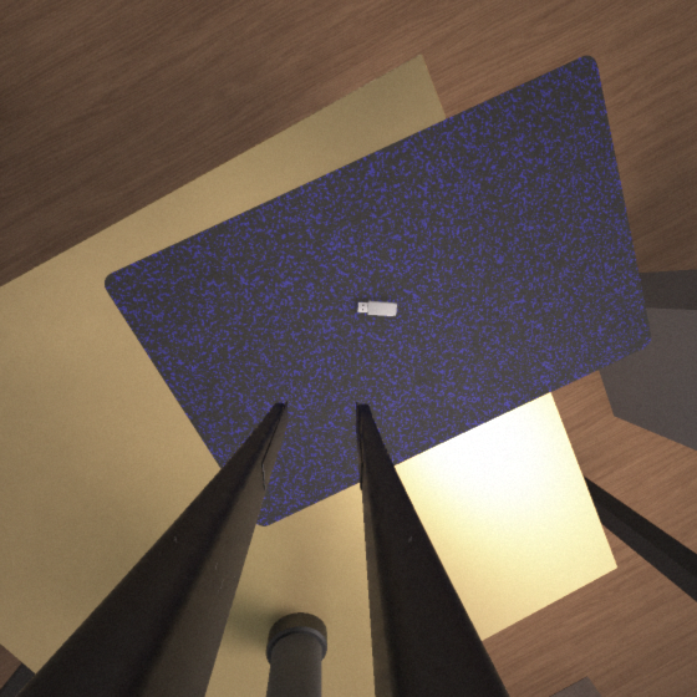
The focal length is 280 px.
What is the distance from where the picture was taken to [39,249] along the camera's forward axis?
38.44 inches

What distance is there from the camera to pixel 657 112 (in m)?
1.096

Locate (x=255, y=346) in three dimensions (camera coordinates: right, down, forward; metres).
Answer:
(-0.112, -0.002, 0.341)

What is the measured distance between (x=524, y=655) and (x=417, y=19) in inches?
119.28

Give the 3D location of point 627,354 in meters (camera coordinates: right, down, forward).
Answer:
(0.392, 0.008, 0.395)

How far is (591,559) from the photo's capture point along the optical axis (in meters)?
0.464

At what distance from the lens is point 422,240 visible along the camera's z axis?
0.337 metres

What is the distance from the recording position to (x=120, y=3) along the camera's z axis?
87.1 cm

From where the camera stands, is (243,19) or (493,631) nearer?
(493,631)

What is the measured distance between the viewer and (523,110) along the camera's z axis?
1.050ft

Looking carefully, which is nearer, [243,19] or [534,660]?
[243,19]

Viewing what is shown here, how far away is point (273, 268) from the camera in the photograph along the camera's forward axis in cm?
32.6

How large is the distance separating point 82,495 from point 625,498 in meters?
2.158

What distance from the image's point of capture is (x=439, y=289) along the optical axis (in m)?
0.350

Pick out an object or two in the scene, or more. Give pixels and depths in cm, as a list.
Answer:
- USB stick (377, 308): 33.9 cm

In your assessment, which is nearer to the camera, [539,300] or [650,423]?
[539,300]

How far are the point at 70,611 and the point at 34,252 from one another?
115.4 centimetres

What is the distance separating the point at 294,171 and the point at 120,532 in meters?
0.503
